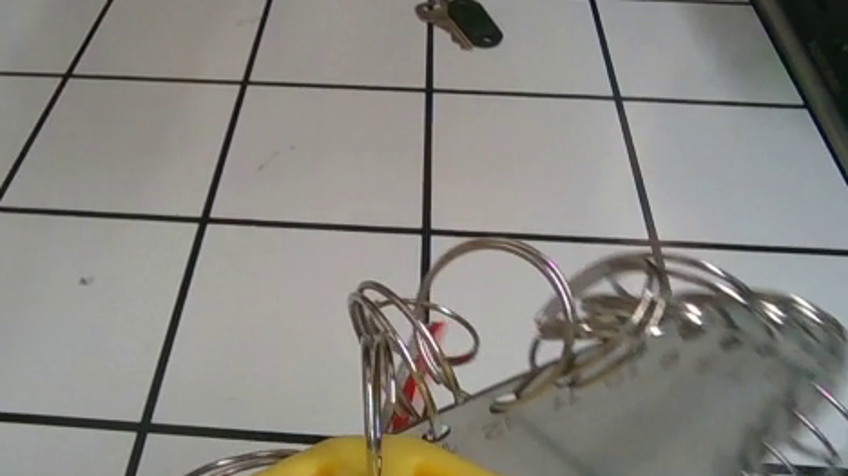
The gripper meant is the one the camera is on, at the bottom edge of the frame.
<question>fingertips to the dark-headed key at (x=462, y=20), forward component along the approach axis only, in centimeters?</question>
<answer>Looking down the gripper's axis, the fingertips are behind the dark-headed key at (x=462, y=20) by 36.4 cm.</answer>
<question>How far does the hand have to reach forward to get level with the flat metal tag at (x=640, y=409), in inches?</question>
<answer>Moving straight along its axis, the tool tip reaches the level of the flat metal tag at (x=640, y=409) after 0.6 in.</answer>
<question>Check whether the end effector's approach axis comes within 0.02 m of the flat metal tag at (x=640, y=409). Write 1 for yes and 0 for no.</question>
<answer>0</answer>
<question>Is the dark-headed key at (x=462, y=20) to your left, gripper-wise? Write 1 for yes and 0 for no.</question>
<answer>0</answer>
